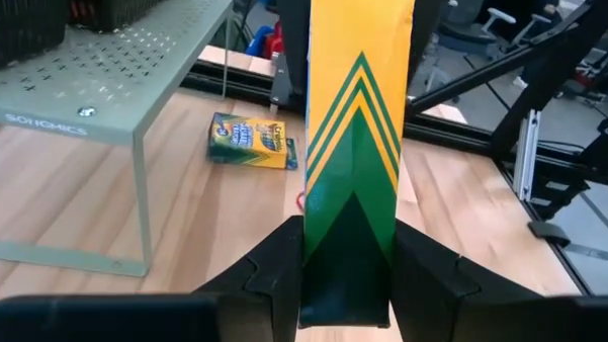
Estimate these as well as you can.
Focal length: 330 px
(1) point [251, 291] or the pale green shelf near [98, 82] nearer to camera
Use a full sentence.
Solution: Measured from the camera, the closer of point [251, 291] and the pale green shelf near [98, 82] is point [251, 291].
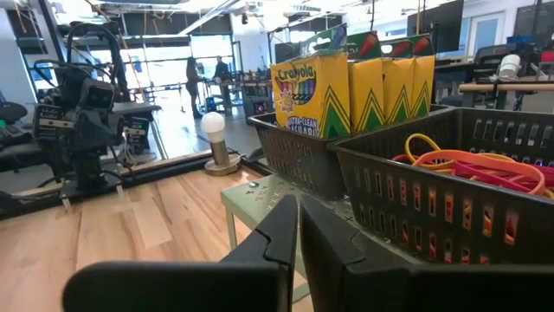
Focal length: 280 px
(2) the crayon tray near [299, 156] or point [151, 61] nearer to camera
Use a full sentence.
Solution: Measured from the camera, the closer of the crayon tray near [299, 156] and point [151, 61] is the crayon tray near [299, 156].
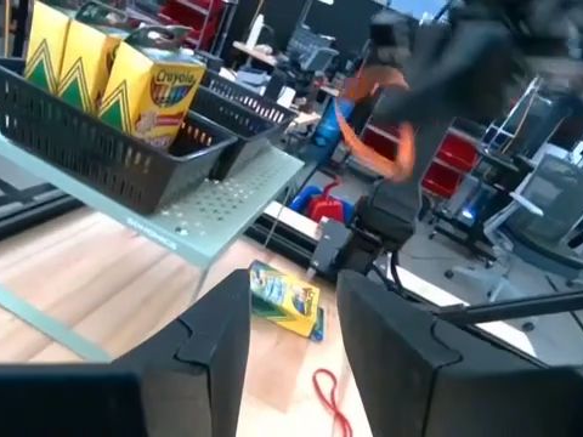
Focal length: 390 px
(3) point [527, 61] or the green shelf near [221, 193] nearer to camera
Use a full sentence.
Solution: Measured from the camera, the closer of point [527, 61] and the green shelf near [221, 193] is point [527, 61].
